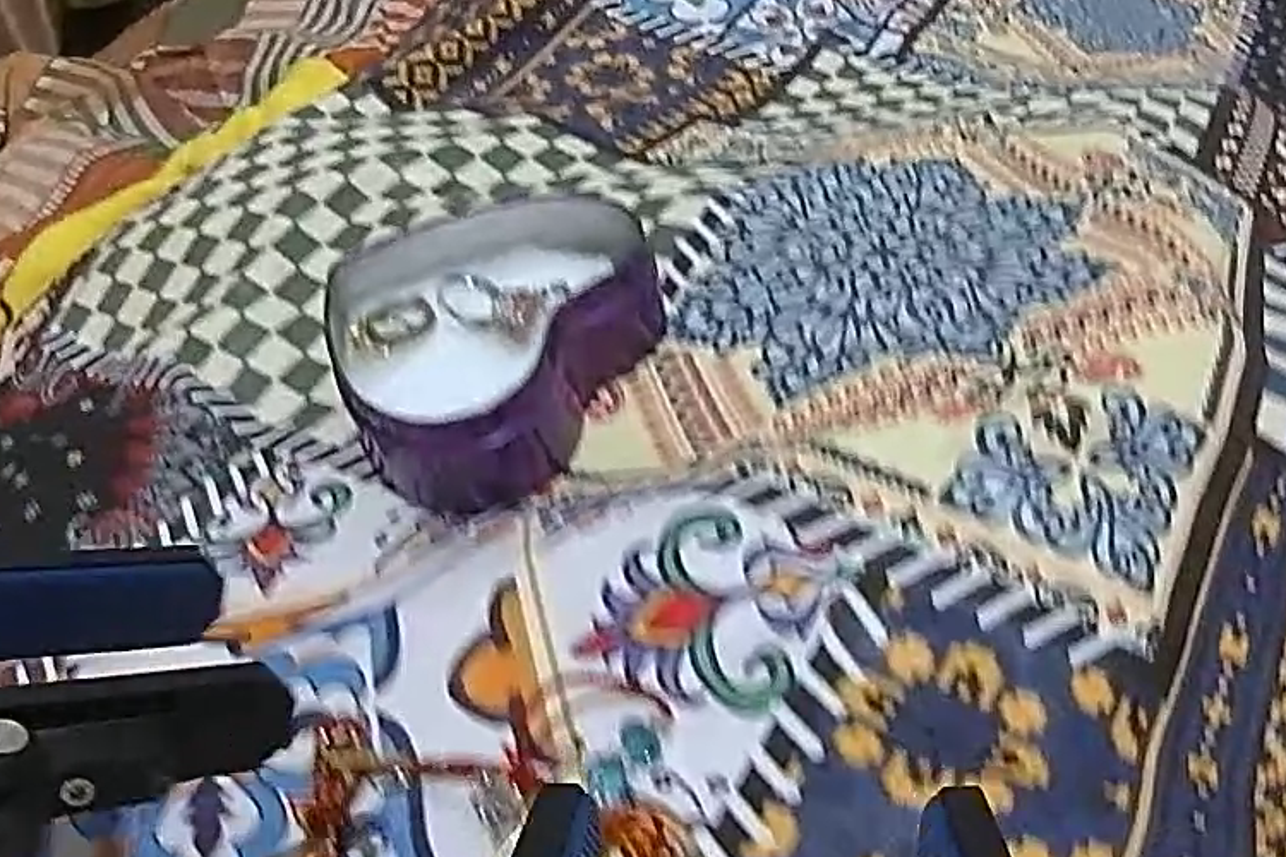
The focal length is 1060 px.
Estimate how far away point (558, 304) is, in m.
0.292
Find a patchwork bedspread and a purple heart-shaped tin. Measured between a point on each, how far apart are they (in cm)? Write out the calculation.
Patchwork bedspread: at (1166, 396), depth ≈ 24.3 cm
Purple heart-shaped tin: at (470, 412), depth ≈ 25.6 cm
Offset across the image ≈ 17.1 cm
Depth offset = 25.6 - 24.3 = 1.3 cm
Distance = √(offset across the image² + depth offset²) = √(17.1² + 1.3²) = 17.1 cm
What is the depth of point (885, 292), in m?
0.306
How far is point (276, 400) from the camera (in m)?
0.321
